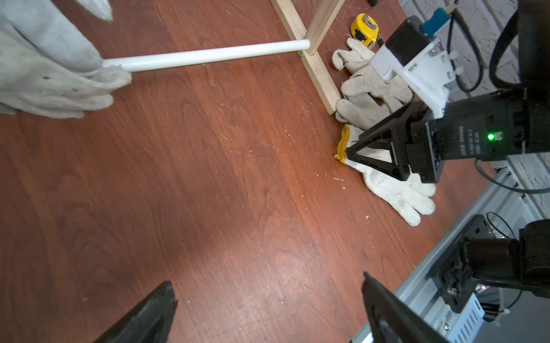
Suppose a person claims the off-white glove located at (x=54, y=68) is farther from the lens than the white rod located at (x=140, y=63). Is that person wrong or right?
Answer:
Wrong.
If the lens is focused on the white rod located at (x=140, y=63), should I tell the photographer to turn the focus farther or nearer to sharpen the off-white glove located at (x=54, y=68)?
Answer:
Nearer.
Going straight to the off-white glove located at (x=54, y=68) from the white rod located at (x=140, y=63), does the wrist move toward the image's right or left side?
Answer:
Left.
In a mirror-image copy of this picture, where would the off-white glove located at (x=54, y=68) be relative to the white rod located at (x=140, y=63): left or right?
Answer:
Right.
